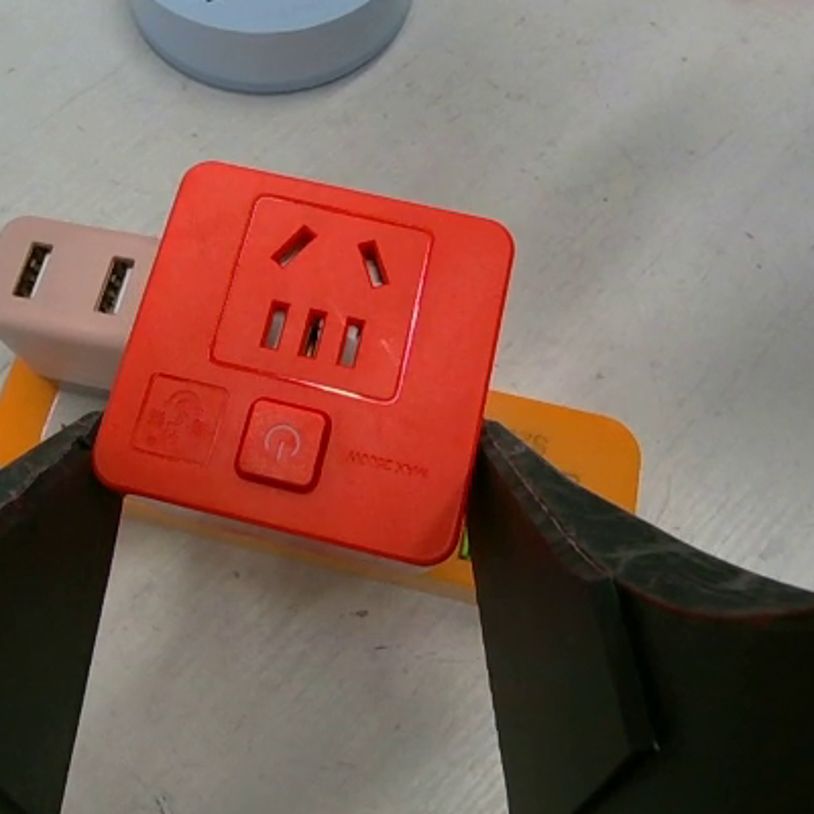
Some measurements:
<question>To place the red cube socket adapter at pixel (318, 361) at the pale pink USB adapter at pixel (64, 287), which direction across the image would it travel, left or right?</question>
<answer>Left</answer>
<question>Would you say the red cube socket adapter at pixel (318, 361) is wider than 13 cm? Write 1 for yes and 0 for no.</question>
<answer>0</answer>
